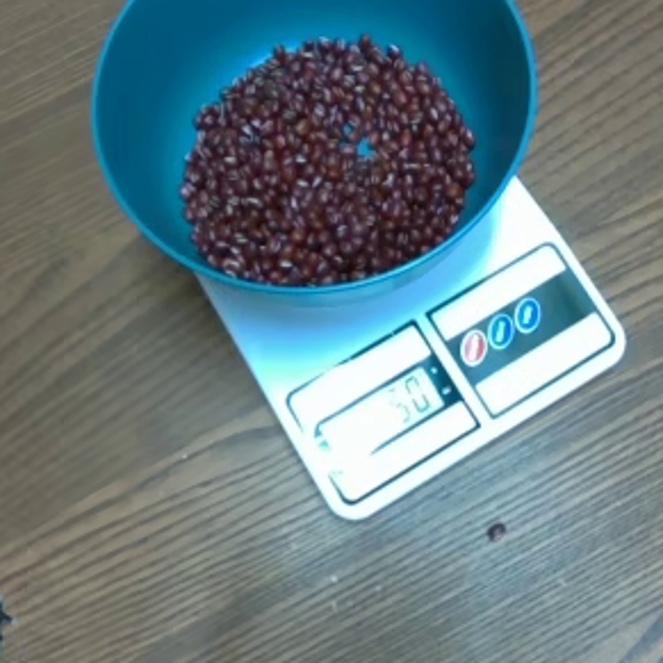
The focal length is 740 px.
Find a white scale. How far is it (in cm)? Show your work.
Location: (404, 374)
Opposite edges: (271, 406), (560, 238)
Size in the image = sqrt((560 - 271)^2 + (406 - 238)^2) = 334 px
True size ≈ 15.1 cm
Depth = focal length * true size / size in the image = 740 * 15.1 / 334 = 33.5 cm
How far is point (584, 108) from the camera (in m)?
0.38
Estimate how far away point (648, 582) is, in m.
0.32
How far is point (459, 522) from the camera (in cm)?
32.6
